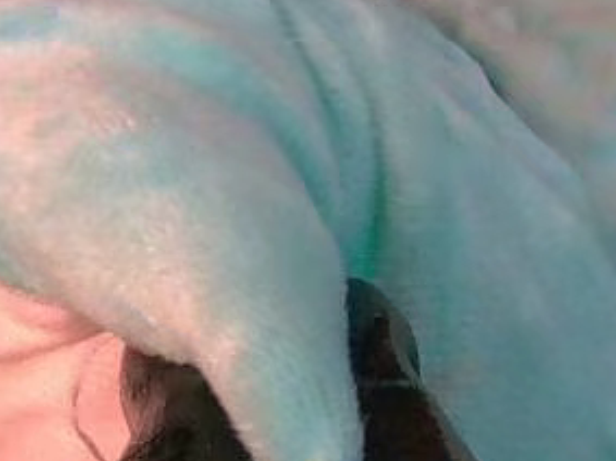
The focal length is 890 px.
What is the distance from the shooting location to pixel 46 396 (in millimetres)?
128

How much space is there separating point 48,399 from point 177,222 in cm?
6.9

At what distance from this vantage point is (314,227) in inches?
3.12

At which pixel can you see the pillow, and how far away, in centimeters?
(157, 196), 7.2 centimeters

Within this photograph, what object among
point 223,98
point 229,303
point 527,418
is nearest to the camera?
point 229,303

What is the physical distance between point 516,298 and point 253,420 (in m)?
0.064

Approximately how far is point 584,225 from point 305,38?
53 millimetres

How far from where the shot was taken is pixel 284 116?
0.095 m

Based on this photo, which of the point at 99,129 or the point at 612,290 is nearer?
the point at 99,129

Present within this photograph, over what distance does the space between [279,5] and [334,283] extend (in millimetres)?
54

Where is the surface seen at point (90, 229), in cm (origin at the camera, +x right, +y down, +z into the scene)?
(-1.8, 0.0, 7.3)

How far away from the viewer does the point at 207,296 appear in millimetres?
67

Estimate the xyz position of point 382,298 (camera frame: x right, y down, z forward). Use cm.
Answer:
(0.7, 0.7, 9.2)

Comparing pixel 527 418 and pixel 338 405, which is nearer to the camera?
pixel 338 405

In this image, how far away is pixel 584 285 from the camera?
13.0 cm

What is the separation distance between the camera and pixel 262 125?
3.58 inches

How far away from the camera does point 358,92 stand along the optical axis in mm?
116

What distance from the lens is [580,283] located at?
129 millimetres
